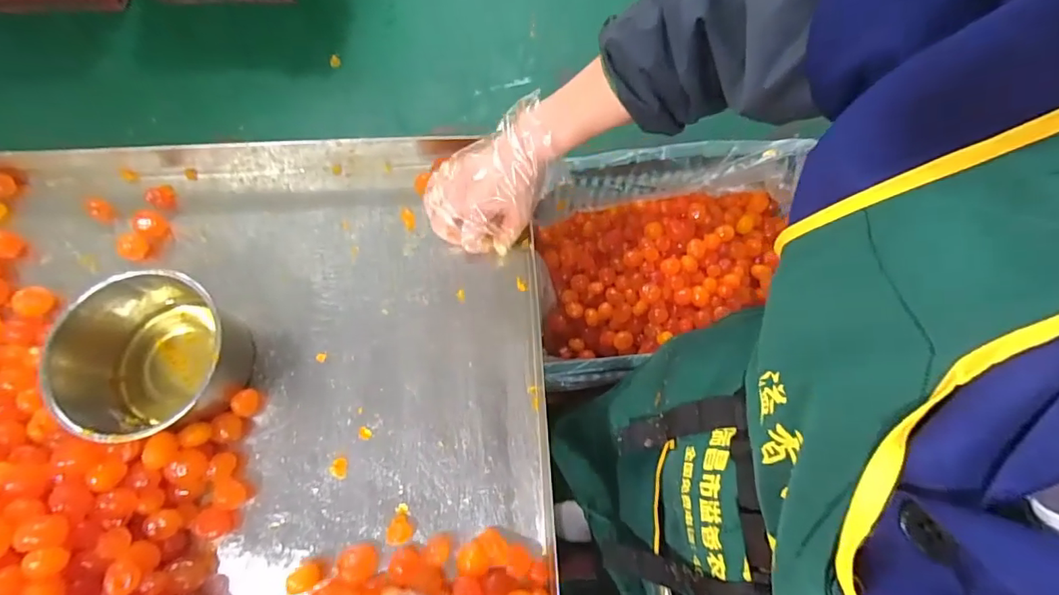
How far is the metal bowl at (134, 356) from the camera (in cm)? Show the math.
Edges: (41, 356), (255, 356)
True span ≈ 20.3 cm
Span in the image = 255 − 41 = 214 px
Focal length ≈ 510 px
Distance = focal length × true span / span in the image = 510 × 20.3 / 214 = 48.4 cm
